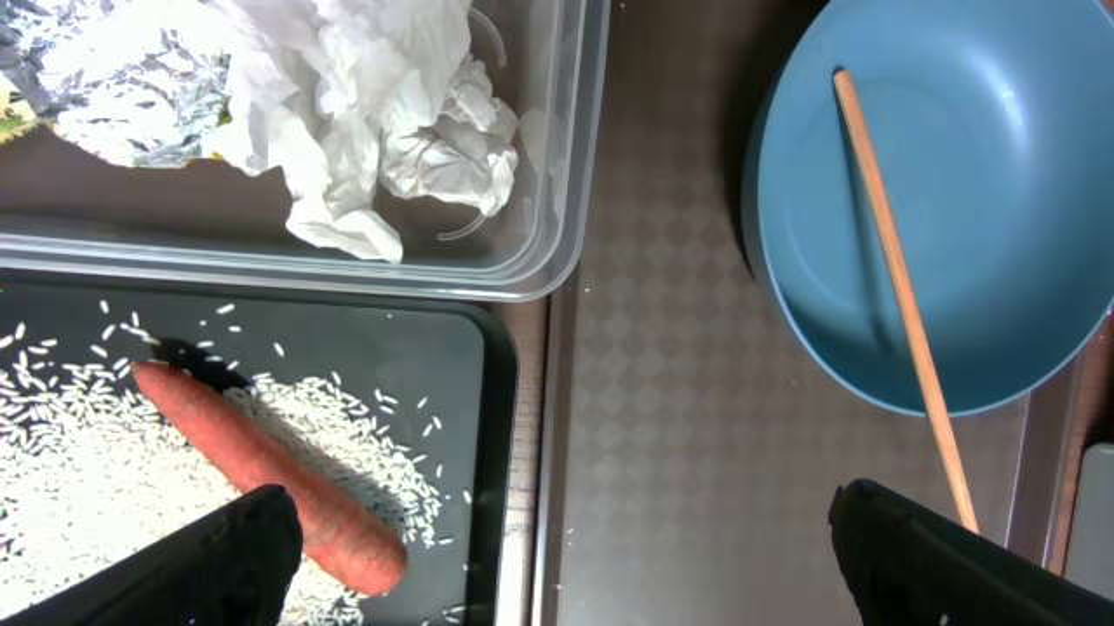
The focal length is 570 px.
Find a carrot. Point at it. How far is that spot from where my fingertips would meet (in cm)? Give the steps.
Where the fingertips would meet: at (555, 513), depth ≈ 9.5 cm
Carrot: at (261, 461), depth ≈ 22.0 cm
Forward = object depth - fingertip depth = 22.0 - 9.5 = 12.5 cm
Right of the fingertips ≈ -11.6 cm
Down from the fingertips ≈ 2.4 cm
Total distance = √(forward² + right² + down²) = √(12.5² + (-11.6)² + 2.4²) = 17.2 cm
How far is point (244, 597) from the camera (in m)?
0.08
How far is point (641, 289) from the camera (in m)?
0.27
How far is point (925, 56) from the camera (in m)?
0.28
